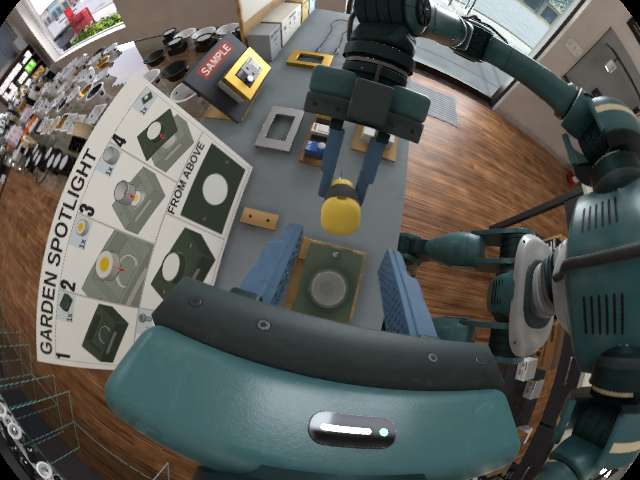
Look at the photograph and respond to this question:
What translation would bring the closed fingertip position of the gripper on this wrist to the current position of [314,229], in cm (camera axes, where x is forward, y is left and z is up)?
(28.5, 2.5, 2.6)

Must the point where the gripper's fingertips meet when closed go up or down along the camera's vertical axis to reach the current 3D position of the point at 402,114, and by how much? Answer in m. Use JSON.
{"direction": "up", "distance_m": 0.119}

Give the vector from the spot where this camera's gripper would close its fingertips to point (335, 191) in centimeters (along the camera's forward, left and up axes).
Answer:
(4.9, 0.1, 4.9)

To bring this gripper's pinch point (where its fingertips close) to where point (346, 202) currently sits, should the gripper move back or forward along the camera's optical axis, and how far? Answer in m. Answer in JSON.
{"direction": "forward", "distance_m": 0.024}

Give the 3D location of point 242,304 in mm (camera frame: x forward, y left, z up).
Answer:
(62, 22, -18)

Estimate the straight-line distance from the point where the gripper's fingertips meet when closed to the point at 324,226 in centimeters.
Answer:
3.9

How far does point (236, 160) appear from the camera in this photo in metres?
0.407

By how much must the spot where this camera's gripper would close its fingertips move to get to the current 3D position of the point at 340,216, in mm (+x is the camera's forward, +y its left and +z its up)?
(24, -1, 24)

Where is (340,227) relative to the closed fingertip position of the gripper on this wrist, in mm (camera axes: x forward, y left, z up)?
(28, -1, 16)

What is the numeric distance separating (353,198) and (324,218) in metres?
0.031

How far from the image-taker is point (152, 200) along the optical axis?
273mm

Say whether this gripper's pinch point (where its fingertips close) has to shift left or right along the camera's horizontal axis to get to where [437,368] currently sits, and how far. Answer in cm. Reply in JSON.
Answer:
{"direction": "right", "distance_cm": 1.9}

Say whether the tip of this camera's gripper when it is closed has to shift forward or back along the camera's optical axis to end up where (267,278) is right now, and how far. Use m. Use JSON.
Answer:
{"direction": "back", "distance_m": 0.059}

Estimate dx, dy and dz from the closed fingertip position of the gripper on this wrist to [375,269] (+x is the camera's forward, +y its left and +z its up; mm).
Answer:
(277, -91, -50)

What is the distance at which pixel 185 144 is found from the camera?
0.305 meters

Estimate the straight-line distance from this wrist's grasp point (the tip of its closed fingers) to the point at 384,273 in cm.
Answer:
3.2

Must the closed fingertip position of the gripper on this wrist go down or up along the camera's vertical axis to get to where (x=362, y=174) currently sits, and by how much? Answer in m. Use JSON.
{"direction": "up", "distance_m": 0.073}

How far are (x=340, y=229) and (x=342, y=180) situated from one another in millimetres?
92

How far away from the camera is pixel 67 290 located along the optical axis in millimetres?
161

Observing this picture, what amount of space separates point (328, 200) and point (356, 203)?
0.022 metres
